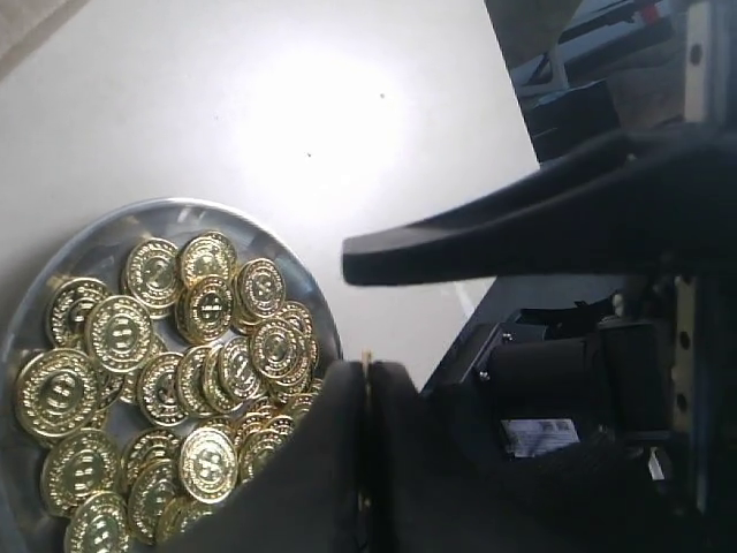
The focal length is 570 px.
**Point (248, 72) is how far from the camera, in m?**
0.371 m

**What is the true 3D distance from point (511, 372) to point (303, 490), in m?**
0.426 m

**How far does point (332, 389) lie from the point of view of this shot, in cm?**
10.0 cm

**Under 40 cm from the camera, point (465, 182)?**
No

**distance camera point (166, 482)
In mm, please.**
259 mm

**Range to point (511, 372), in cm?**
47.1 cm

